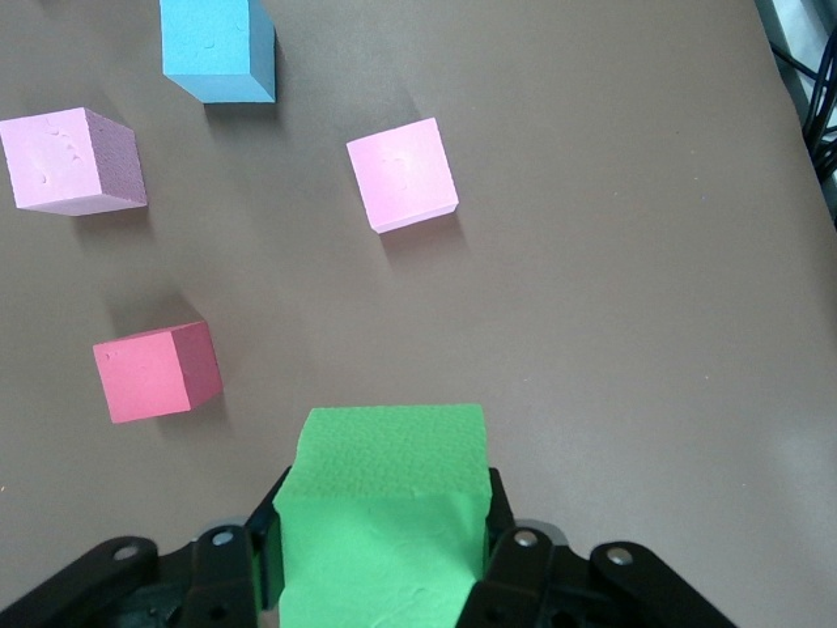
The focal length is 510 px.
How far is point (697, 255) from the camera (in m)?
0.407
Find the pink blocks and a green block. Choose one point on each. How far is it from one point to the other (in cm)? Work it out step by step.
Pink blocks: at (402, 173), depth ≈ 34.5 cm
Green block: at (389, 491), depth ≈ 12.5 cm
Offset across the image ≈ 14.2 cm
Depth offset = 34.5 - 12.5 = 22.0 cm
Distance = sqrt(offset across the image^2 + depth offset^2) = sqrt(14.2^2 + 22.0^2) = 26.2 cm
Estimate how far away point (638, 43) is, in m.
0.390
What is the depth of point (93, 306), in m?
0.418
